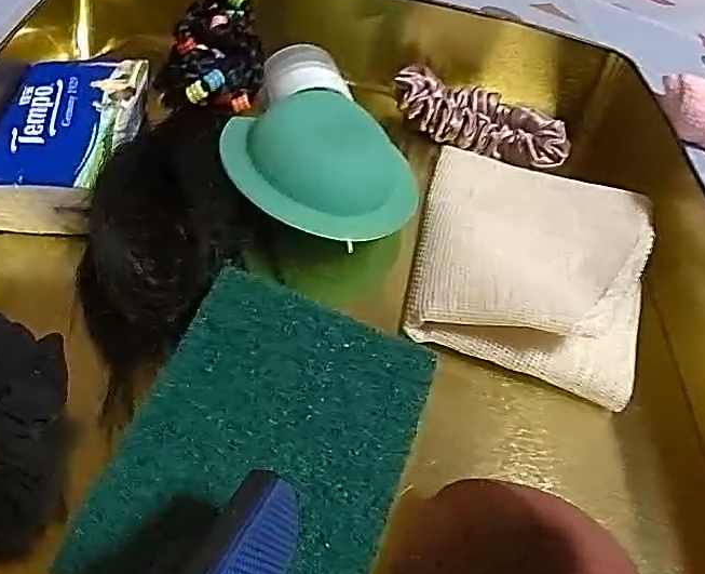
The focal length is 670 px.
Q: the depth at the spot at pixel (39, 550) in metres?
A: 0.162 metres
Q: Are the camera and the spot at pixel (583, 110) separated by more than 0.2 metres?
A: yes
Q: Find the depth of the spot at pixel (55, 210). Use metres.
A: 0.216 metres
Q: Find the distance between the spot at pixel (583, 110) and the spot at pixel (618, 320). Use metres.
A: 0.150 metres
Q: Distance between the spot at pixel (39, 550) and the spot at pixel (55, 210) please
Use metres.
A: 0.112 metres
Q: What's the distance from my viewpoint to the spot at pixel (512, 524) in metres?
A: 0.152 metres
